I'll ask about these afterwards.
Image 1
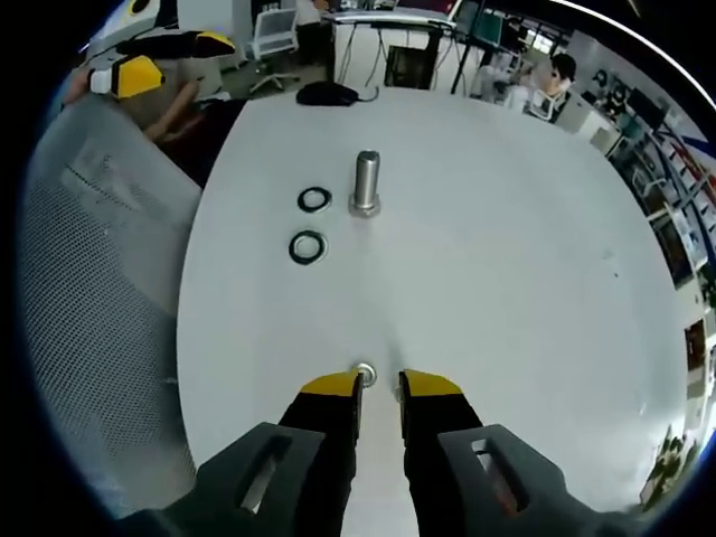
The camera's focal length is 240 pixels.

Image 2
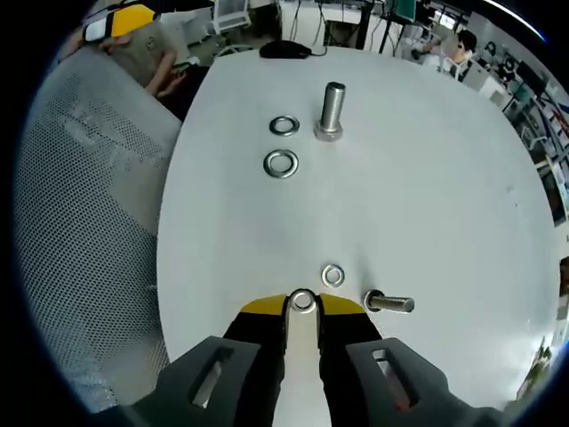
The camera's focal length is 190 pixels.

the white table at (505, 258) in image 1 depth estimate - 8.7 inches.
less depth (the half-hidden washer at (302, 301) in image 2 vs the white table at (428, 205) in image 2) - The half-hidden washer.
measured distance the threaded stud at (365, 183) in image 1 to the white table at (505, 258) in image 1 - 6.3 inches.
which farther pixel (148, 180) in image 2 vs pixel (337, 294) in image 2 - Pixel (148, 180) in image 2.
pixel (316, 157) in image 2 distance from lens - 7.5 inches.
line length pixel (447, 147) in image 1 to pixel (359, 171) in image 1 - 7.6 inches.
